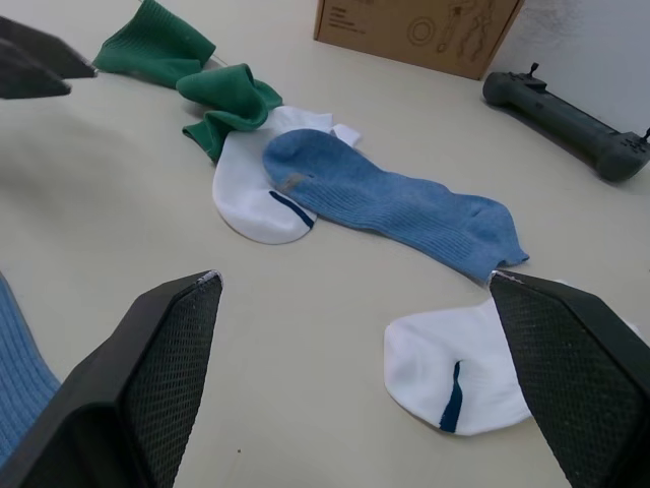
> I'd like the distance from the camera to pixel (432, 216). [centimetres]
31.4 centimetres
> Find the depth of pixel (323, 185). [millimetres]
310 millimetres
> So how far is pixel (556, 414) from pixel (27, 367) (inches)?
8.2 inches
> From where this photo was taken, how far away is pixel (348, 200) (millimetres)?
309 millimetres
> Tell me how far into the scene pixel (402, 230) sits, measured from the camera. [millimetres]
302 millimetres
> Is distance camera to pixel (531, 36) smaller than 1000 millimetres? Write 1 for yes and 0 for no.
1
